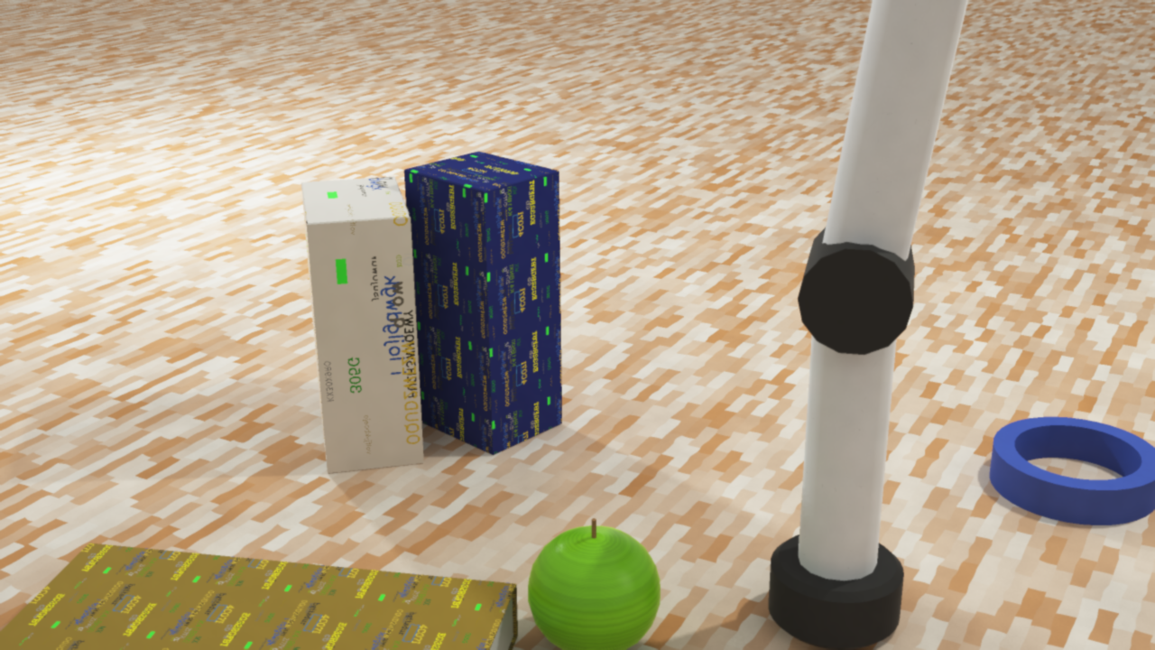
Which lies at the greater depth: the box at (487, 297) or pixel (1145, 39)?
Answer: Pixel (1145, 39).
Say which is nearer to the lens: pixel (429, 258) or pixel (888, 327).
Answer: Pixel (888, 327).
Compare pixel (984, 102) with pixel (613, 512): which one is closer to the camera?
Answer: Pixel (613, 512).
